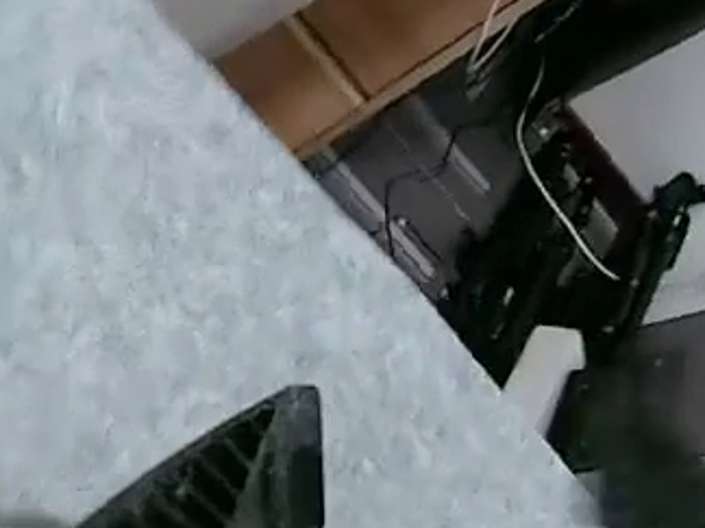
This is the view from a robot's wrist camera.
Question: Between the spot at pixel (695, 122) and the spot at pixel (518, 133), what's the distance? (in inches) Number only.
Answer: 10.3

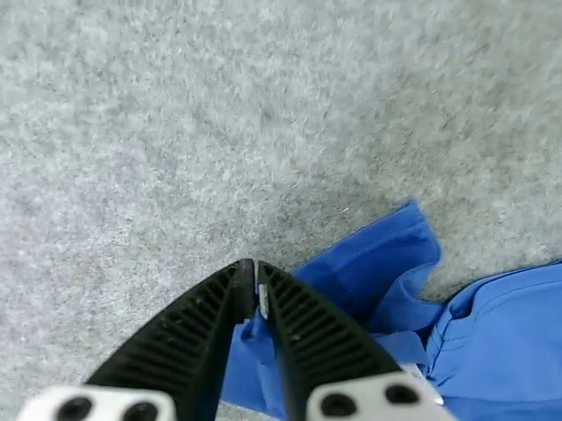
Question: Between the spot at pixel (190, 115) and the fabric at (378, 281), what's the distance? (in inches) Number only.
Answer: 5.1

